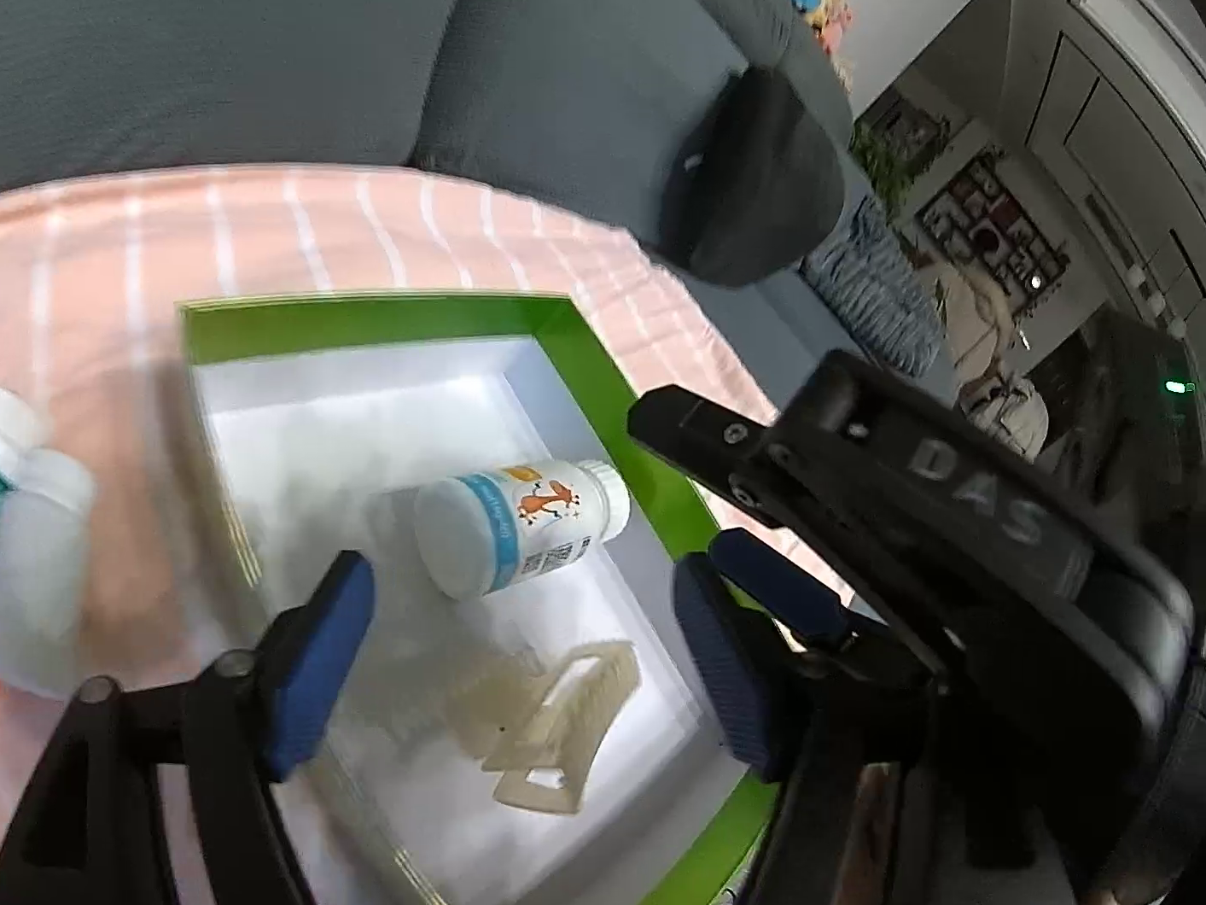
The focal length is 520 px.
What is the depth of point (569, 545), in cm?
21.4
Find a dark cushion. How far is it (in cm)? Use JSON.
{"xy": [759, 183], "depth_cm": 51.5}
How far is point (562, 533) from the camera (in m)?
0.209
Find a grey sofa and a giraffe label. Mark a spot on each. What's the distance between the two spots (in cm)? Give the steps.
Grey sofa: pixel (272, 12), depth: about 19.9 cm
Giraffe label: pixel (520, 528), depth: about 19.5 cm
Gap across the image: about 30.6 cm
Depth gap = 19.9 - 19.5 = 0.4 cm
Distance = sqrt(gap across the image^2 + depth gap^2) = sqrt(30.6^2 + 0.4^2) = 30.6 cm
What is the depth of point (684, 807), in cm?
20.3
